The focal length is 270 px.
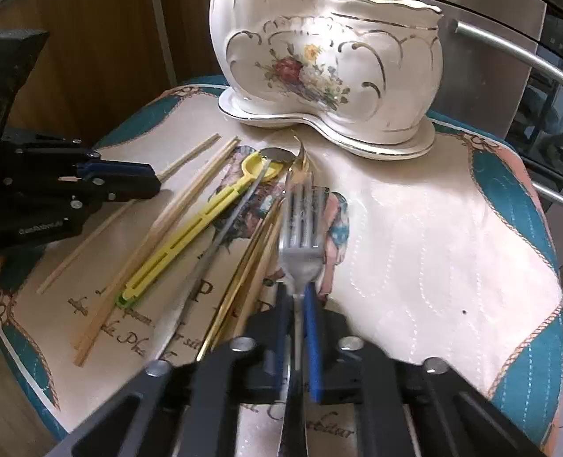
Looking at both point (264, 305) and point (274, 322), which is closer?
point (274, 322)

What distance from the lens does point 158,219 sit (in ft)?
0.543

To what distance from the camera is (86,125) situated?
1.169 ft

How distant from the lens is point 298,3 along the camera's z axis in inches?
5.02

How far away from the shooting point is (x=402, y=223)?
153 millimetres

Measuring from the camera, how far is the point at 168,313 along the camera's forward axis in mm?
126

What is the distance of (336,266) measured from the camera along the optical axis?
0.454 feet

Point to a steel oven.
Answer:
[562,113]

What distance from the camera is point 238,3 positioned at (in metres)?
0.128

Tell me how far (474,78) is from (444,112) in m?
0.085

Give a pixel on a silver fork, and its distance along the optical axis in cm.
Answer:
(301,228), 15.0 cm

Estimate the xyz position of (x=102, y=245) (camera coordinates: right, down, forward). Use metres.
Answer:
(-0.122, 0.012, 0.155)

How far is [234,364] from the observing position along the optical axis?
0.231ft

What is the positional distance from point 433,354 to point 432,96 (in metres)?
0.154

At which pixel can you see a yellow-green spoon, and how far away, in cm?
(181,236), 14.8 cm

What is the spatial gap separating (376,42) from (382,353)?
14.4 centimetres

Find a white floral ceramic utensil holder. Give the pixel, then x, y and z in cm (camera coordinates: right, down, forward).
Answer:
[323, 65], at (2.4, -9.8, 14.1)

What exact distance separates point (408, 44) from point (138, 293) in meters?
0.198

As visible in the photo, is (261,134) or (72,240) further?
(261,134)

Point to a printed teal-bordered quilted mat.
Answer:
(429, 224)

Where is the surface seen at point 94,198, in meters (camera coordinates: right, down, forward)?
(-0.115, -0.018, 0.138)

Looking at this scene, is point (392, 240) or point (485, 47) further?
point (485, 47)
